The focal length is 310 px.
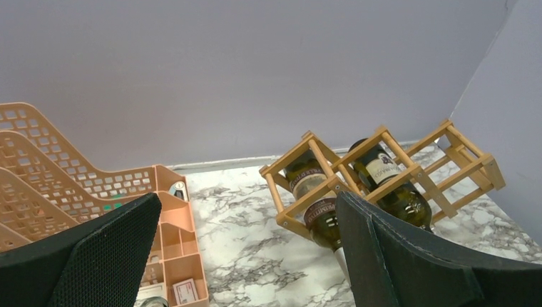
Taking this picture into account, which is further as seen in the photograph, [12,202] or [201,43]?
[201,43]

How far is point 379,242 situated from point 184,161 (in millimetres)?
764

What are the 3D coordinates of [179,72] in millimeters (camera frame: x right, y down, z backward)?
(-194, -171, -651)

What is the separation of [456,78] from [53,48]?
3.182ft

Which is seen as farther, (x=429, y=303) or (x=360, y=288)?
(x=360, y=288)

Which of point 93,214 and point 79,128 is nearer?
point 93,214

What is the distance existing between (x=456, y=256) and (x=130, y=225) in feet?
0.34

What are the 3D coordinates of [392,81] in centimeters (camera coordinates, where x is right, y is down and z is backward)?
(31.8, -18.8, -81.9)

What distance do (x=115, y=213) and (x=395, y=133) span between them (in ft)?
3.15

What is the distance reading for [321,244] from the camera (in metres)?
0.49

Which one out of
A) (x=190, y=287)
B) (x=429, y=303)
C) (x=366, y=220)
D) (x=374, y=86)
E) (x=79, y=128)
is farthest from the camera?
(x=374, y=86)

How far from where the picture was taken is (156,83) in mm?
652

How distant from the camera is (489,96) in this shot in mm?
844

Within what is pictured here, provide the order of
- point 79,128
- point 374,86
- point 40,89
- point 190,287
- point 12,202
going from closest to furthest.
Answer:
point 12,202, point 190,287, point 40,89, point 79,128, point 374,86

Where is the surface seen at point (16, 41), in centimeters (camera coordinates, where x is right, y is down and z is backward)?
(-45.5, -19.9, -53.6)

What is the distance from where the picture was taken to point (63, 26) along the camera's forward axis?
54.0cm

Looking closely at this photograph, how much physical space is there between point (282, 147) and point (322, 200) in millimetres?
378

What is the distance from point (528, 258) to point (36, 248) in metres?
0.90

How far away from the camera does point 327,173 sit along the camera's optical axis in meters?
0.50

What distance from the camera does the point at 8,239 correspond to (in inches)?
14.79

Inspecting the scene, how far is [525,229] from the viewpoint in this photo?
0.77m

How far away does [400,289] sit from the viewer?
0.281 feet

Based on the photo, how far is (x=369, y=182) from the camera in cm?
60.5
